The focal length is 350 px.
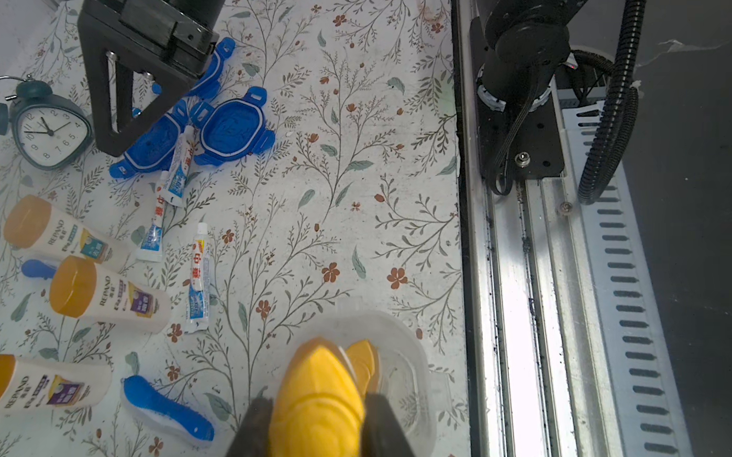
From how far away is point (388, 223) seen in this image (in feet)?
1.164

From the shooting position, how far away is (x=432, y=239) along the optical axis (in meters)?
0.344

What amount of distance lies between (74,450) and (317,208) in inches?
12.59

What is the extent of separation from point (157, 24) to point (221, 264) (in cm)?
23.6

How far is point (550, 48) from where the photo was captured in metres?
0.288

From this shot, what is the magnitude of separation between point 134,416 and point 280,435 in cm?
34.3

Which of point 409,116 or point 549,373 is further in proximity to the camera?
point 409,116

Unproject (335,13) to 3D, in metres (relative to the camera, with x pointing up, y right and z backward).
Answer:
(0.283, -0.045, -0.479)

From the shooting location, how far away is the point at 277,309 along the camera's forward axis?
33.8 cm

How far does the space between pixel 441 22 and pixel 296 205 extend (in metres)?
0.287

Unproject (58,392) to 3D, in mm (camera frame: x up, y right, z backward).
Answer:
(-133, -266, -279)

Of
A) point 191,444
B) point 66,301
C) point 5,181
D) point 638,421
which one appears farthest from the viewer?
point 5,181

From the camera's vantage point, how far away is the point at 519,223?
0.340m

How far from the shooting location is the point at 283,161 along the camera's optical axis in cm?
39.9

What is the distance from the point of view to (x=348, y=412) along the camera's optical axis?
7.8cm

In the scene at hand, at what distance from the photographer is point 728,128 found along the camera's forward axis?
344 mm

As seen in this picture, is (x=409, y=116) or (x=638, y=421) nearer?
(x=638, y=421)

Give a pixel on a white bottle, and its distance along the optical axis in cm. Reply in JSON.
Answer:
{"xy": [317, 448], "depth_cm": 7.3}
